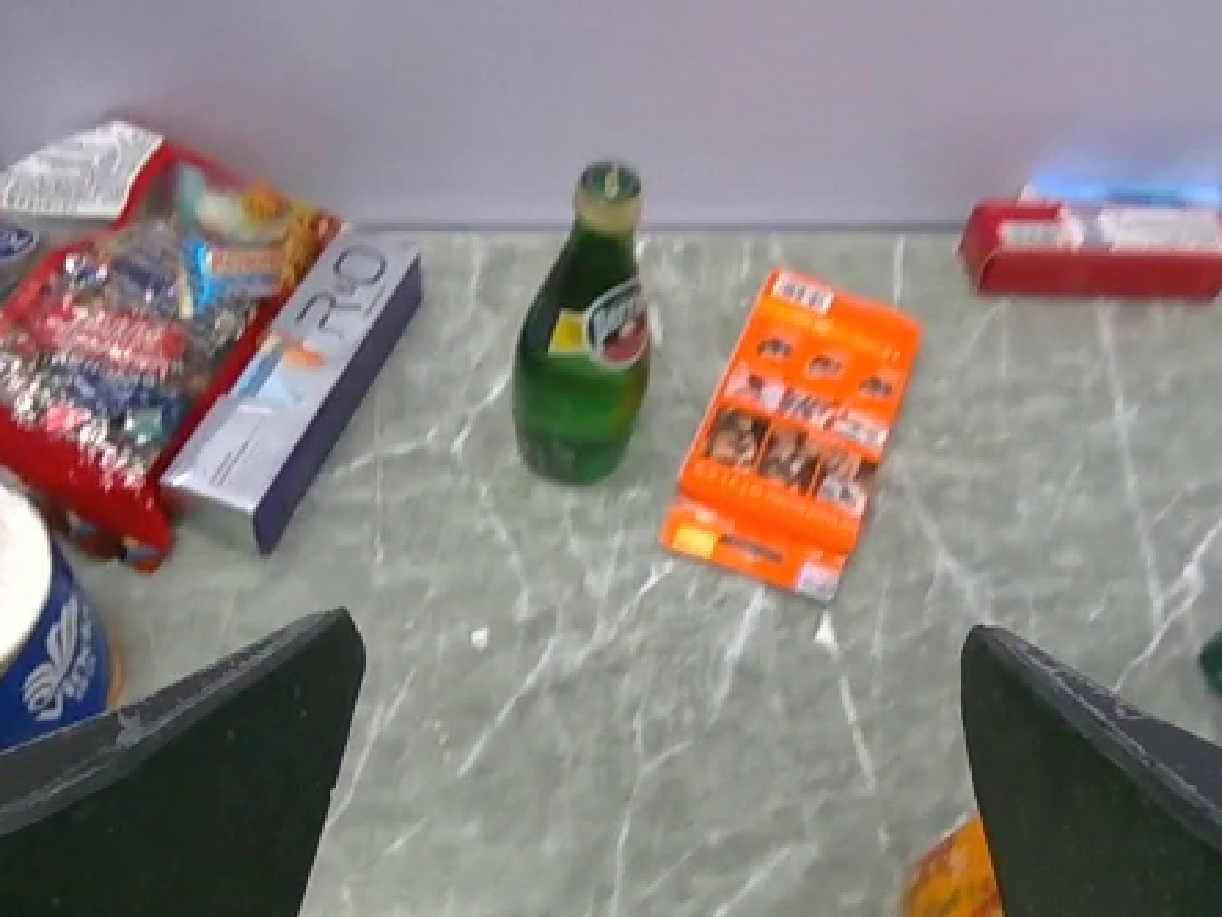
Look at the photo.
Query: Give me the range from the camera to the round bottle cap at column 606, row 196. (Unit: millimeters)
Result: 439 millimeters
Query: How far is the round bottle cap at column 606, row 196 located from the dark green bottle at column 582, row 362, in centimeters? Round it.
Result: 9 centimeters
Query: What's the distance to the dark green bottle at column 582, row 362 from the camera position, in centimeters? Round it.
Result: 50 centimeters
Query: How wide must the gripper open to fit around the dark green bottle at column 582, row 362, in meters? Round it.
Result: 0.06 meters
